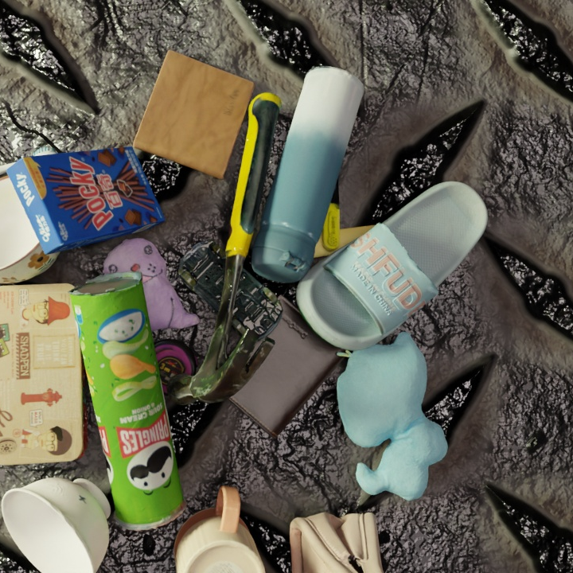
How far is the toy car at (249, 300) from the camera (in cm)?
75.4
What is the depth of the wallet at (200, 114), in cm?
76.9
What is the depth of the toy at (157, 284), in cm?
74.2
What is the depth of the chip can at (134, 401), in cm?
69.3
